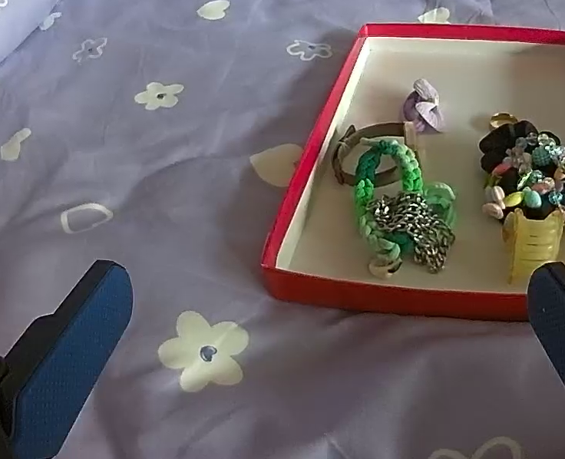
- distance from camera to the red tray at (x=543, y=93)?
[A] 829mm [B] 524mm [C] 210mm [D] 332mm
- D
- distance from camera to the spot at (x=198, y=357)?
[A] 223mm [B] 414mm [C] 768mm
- A
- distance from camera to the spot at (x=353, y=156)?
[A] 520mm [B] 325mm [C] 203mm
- B
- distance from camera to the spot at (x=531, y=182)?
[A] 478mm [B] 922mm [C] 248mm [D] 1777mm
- C
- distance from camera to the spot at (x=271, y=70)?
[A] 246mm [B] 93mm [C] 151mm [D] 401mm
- D
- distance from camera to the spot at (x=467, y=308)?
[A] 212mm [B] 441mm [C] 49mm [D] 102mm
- A
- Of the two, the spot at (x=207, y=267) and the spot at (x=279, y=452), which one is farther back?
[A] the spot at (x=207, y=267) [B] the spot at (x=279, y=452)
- A
